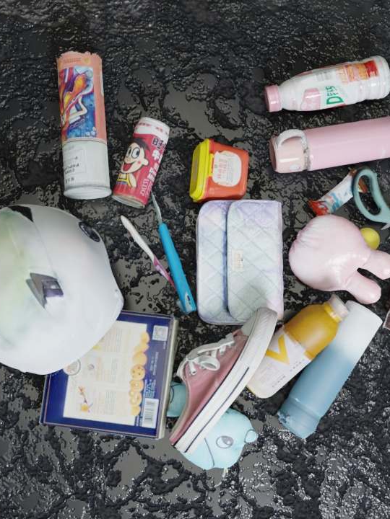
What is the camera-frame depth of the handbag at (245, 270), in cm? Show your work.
Edge pixels: (239, 199), (239, 324)
Real size parallel to the image plane ≈ 19.2 cm
Apparent size = 324 - 199 = 125 px
Focal length ≈ 660 px
Distance = focal length × real size / apparent size = 660 × 19.2 / 125 = 101.4 cm
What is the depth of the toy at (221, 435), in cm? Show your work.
Edge pixels: (169, 393), (257, 437)
Real size parallel to the image plane ≈ 14.9 cm
Apparent size = √((257 - 169)² + (437 - 393)²) = 98 px
Distance = focal length × real size / apparent size = 660 × 14.9 / 98 = 100.3 cm
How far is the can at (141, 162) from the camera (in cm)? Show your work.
Edge pixels: (156, 119), (127, 205)
Real size parallel to the image plane ≈ 14.1 cm
Apparent size = √((156 - 127)² + (205 - 119)²) = 91 px
Distance = focal length × real size / apparent size = 660 × 14.1 / 91 = 102.3 cm
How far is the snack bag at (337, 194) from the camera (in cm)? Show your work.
Edge pixels: (312, 210), (362, 179)
Real size parallel to the image plane ≈ 9.5 cm
Apparent size = √((362 - 312)² + (210 - 179)²) = 59 px
Distance = focal length × real size / apparent size = 660 × 9.5 / 59 = 106.3 cm
